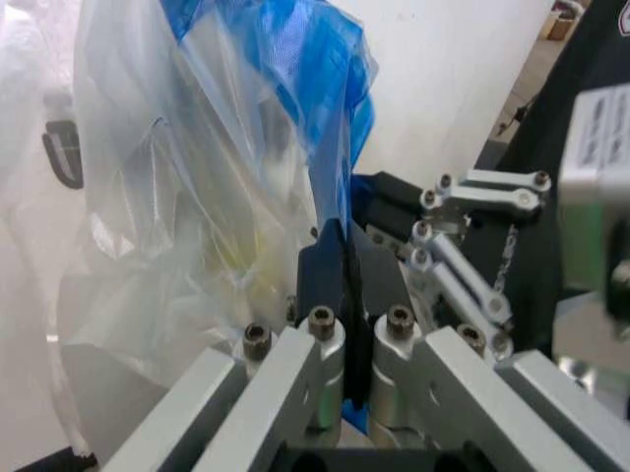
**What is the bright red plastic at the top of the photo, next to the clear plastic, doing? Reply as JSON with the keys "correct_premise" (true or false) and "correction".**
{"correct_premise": false, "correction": "The bright plastic at the top is blue, not red."}

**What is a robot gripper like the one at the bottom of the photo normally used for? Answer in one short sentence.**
It is used to grasp, hold and move objects.

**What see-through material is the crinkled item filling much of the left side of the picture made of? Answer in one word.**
Plastic

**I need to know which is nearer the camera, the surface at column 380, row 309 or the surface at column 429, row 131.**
The surface at column 380, row 309.

